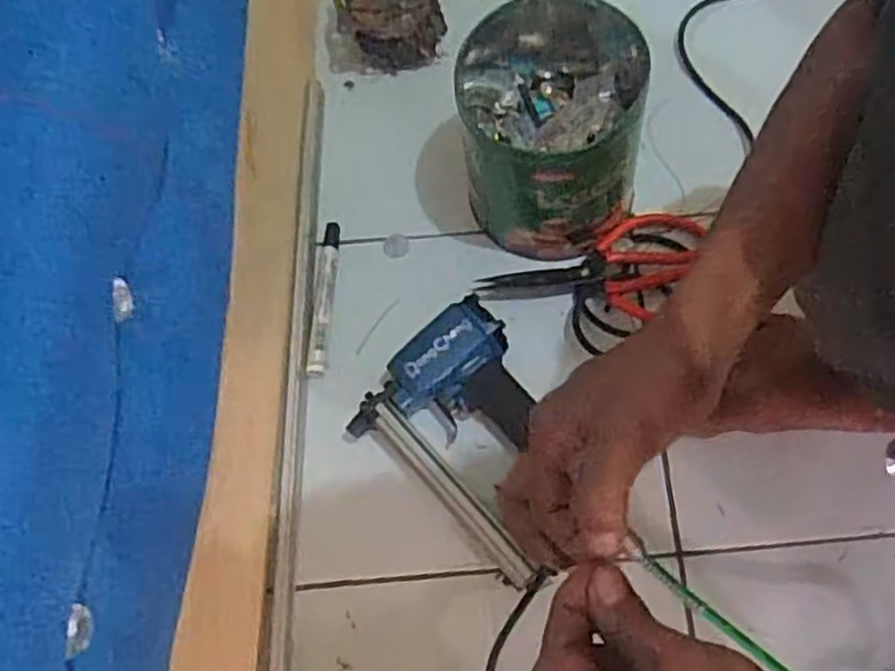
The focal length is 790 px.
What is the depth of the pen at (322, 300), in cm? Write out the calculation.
Edges: (331, 221), (316, 379)
True size across the line of sight ~ 13.5 cm
Size in the image = sqrt((331 - 316)**2 + (379 - 221)**2) = 159 px
Distance = focal length * true size / size in the image = 790 * 13.5 / 159 = 67.1 cm
